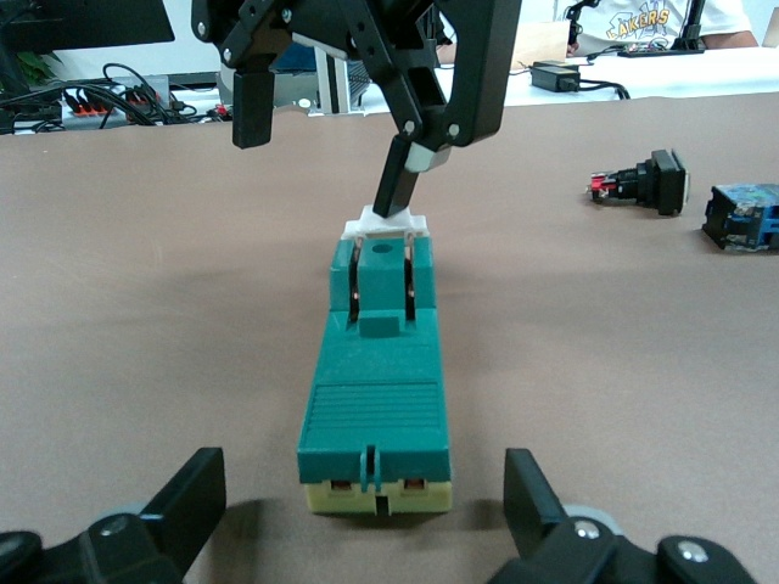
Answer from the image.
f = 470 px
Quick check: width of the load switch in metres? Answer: approximately 0.04 metres
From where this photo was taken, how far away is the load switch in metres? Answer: approximately 0.16 metres
